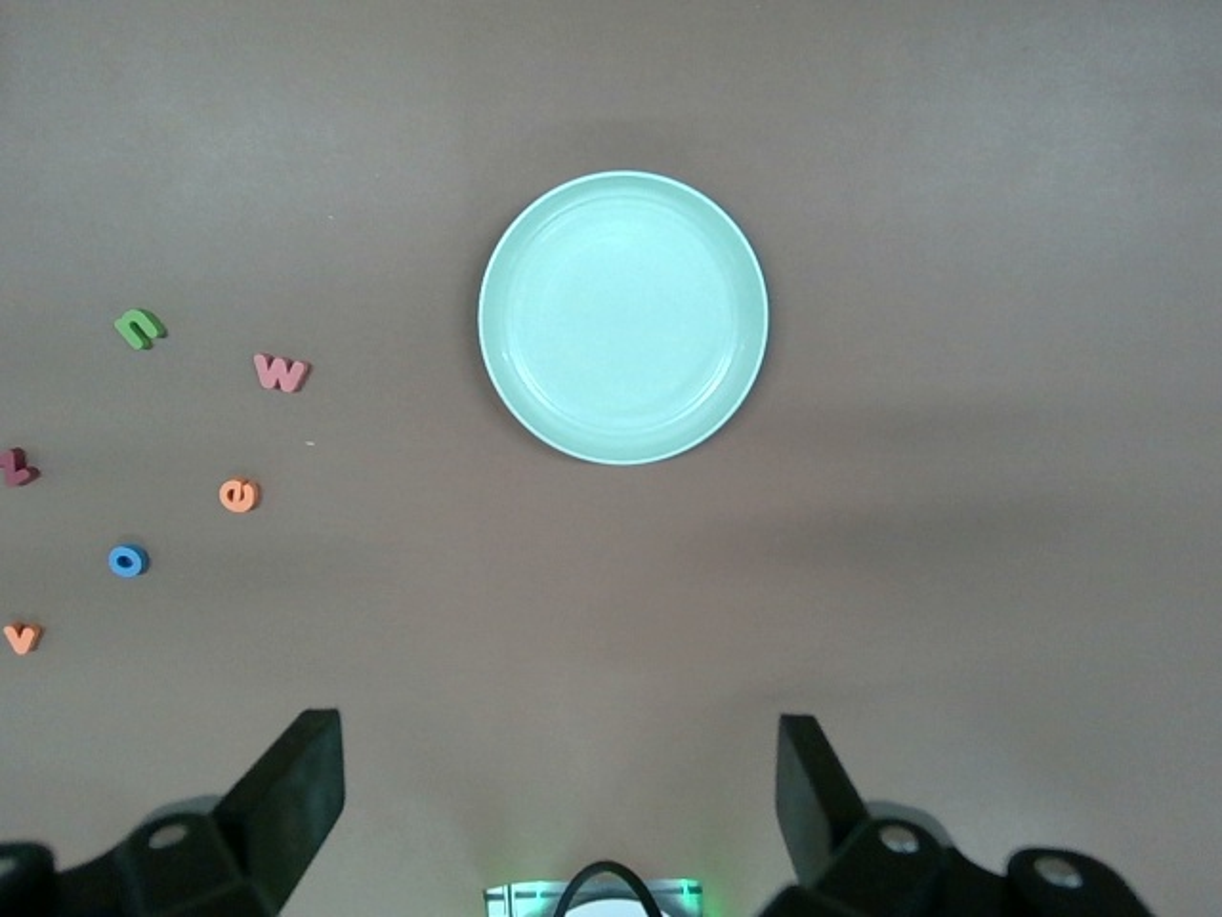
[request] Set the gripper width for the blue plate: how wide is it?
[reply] 19.6cm
